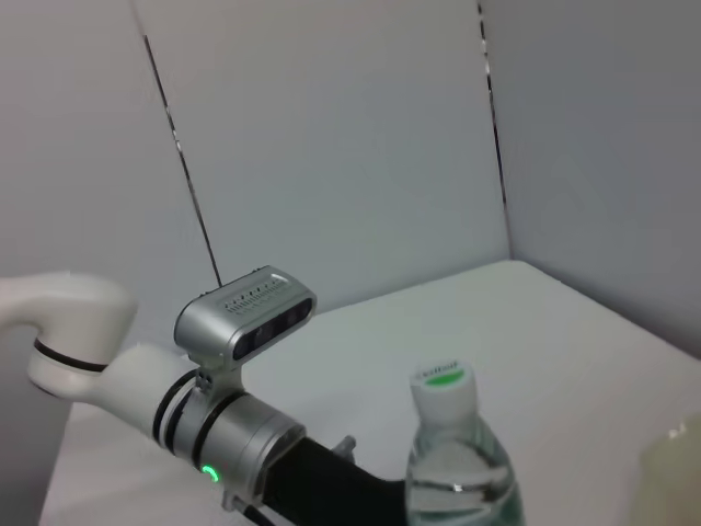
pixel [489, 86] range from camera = 85.0 cm
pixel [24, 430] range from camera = 83.0 cm
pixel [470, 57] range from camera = 83.6 cm
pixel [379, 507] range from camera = 35.9 cm
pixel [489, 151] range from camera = 87.6 cm
